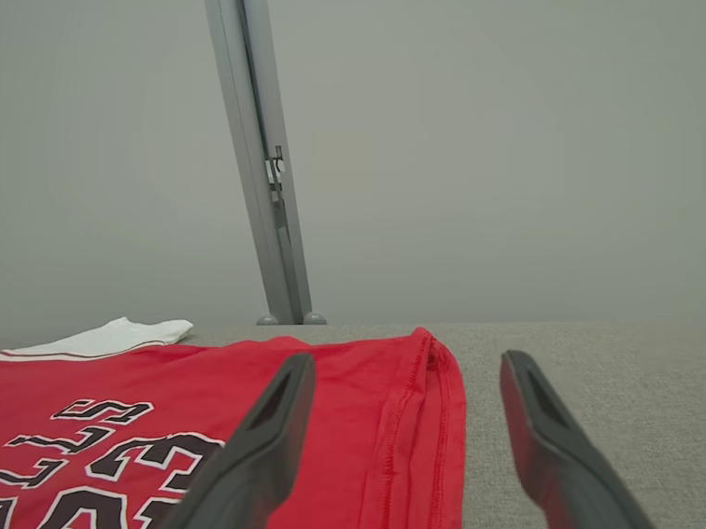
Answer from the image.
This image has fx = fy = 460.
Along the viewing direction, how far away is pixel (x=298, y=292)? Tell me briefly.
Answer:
774 mm from the camera.
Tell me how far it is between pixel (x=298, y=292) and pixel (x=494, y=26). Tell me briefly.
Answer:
Roughly 467 mm.
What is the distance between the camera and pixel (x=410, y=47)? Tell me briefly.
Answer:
Somewhere near 617 mm.
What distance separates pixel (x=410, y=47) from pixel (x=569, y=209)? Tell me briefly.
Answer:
It comes to 302 mm.
